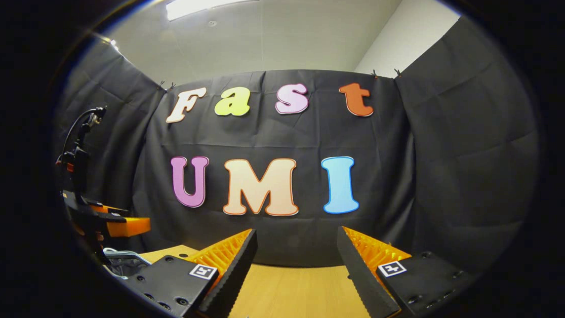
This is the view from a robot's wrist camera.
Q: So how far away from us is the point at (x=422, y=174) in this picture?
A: Approximately 26.1 inches.
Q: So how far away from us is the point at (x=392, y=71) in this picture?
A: Approximately 43.3 inches.
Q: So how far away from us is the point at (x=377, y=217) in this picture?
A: Approximately 28.2 inches.
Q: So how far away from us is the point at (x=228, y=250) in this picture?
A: Approximately 4.3 inches.
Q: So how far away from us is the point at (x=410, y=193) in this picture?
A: Approximately 28.0 inches.
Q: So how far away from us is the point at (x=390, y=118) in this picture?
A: Approximately 33.0 inches.
